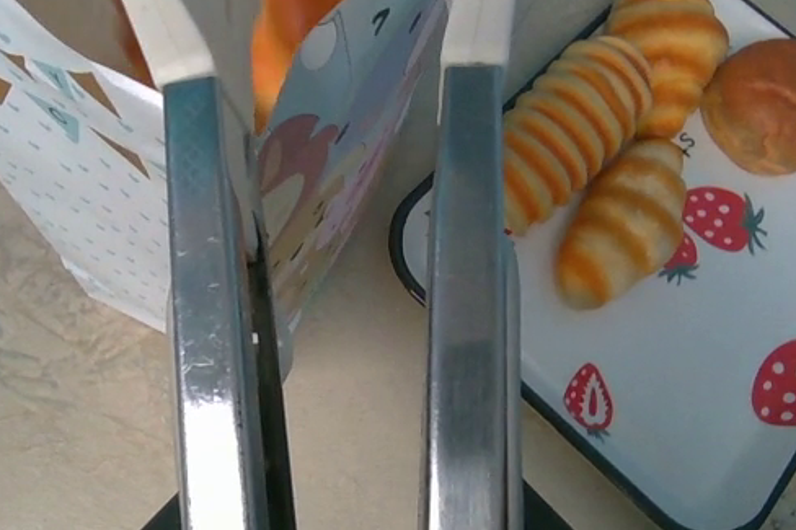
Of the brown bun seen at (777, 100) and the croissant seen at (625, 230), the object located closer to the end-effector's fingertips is the croissant.
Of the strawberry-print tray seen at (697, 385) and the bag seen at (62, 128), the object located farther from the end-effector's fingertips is the strawberry-print tray.
